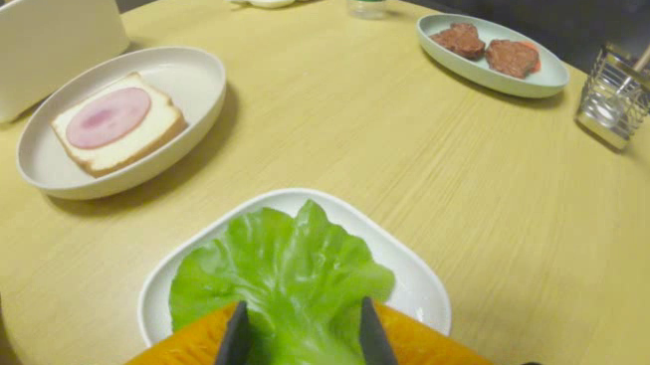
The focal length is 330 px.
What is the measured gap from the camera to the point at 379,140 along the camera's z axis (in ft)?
0.841

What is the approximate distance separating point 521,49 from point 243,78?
0.352 meters

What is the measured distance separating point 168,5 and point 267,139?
1.841ft

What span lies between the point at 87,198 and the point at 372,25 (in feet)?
1.428

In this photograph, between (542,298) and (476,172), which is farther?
(476,172)

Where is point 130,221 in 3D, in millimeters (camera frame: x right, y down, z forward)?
(-135, 31, 198)

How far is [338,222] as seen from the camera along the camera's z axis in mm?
202

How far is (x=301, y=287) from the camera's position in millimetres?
145

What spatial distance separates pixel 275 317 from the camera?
134 mm

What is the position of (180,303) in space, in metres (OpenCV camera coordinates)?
(-0.072, 0.070, 0.143)

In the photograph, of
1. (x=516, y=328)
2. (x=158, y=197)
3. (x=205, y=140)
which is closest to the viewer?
(x=516, y=328)

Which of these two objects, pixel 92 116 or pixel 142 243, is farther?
pixel 92 116

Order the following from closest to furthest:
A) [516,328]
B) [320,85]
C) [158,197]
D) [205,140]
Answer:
[516,328]
[158,197]
[205,140]
[320,85]

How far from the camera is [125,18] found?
504 millimetres

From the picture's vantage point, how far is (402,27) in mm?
420

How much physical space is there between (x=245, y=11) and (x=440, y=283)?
546 mm

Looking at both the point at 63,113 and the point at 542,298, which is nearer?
the point at 542,298

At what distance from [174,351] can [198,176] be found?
160 mm

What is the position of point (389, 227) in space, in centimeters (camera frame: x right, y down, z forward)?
(4.1, 3.2, 20.3)

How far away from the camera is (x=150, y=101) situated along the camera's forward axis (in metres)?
0.239

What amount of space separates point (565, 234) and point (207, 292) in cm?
23.9

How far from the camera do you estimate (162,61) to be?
30.2 cm

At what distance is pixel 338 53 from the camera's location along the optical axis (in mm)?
358
